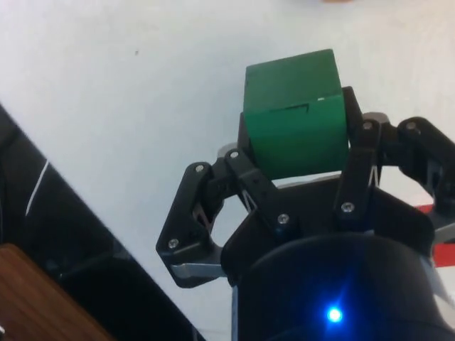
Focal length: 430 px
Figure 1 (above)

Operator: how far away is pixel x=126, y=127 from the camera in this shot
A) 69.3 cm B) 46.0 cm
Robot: B
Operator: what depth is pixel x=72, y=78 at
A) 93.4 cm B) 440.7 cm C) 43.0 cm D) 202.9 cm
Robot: C
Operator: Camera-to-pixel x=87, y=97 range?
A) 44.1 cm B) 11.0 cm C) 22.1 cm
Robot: A
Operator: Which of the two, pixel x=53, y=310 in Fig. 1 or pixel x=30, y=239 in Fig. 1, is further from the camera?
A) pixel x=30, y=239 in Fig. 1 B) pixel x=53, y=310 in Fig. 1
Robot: A
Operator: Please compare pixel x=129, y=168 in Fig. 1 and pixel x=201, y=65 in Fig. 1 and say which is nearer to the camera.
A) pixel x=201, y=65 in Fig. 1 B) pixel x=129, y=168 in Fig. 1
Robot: A
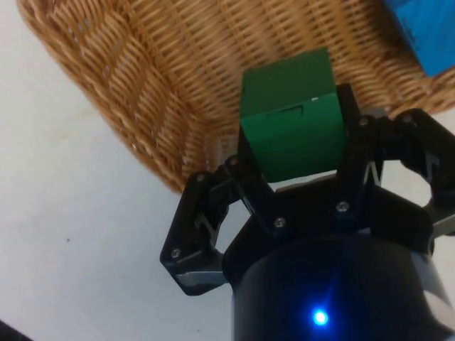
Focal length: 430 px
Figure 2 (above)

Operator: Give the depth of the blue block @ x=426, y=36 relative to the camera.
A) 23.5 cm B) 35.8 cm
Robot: A
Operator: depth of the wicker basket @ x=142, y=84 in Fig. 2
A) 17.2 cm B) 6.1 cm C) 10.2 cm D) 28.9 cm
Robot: D
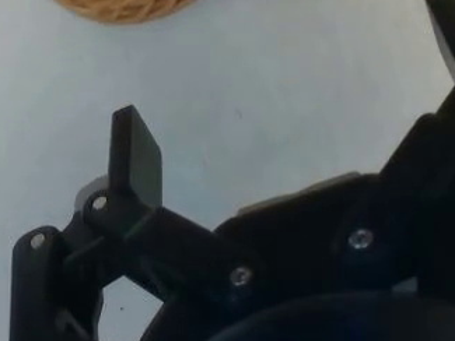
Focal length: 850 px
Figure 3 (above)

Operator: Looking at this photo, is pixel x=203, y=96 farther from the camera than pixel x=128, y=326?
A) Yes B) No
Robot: B
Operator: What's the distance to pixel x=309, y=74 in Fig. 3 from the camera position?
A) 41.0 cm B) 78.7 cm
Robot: A
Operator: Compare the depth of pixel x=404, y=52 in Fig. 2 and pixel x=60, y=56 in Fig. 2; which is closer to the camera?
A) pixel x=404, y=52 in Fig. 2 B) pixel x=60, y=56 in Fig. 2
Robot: B
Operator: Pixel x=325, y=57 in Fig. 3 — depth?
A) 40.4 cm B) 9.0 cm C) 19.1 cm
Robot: A
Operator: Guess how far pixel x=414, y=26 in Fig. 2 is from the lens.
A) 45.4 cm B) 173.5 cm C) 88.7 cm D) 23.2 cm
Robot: D
